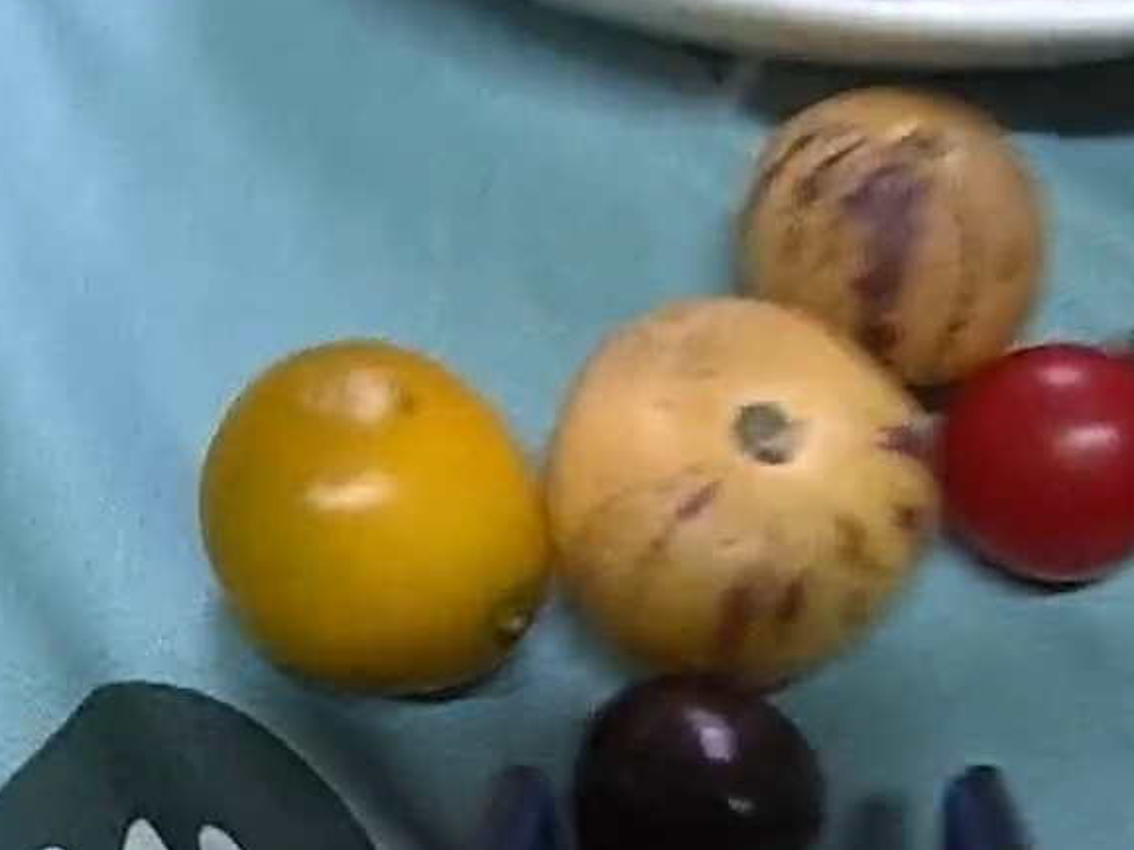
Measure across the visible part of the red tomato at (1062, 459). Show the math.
Real size ≈ 3.1 cm
Edge pixels: (1062, 343), (1062, 589)
Size in the image = 589 − 343 = 246 px
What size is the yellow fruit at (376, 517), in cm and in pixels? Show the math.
Real size ≈ 3.8 cm
Edge pixels: (376, 341), (376, 695)
Size in the image = 695 − 341 = 354 px
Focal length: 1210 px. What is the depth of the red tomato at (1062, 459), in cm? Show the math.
Distance from the camera = focal length × real size / size in the image = 1210 × 3.1 / 246 = 15.2 cm
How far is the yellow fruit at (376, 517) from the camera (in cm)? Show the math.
Distance from the camera = focal length × real size / size in the image = 1210 × 3.8 / 354 = 13.0 cm
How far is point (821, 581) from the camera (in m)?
0.127
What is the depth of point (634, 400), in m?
0.131
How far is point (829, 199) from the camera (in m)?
0.143
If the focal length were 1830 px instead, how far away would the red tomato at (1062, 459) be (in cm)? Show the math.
Distance from the camera = focal length × real size / size in the image = 1830 × 3.1 / 246 = 23.1 cm
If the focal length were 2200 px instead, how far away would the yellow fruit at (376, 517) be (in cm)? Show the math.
Distance from the camera = focal length × real size / size in the image = 2200 × 3.8 / 354 = 23.6 cm
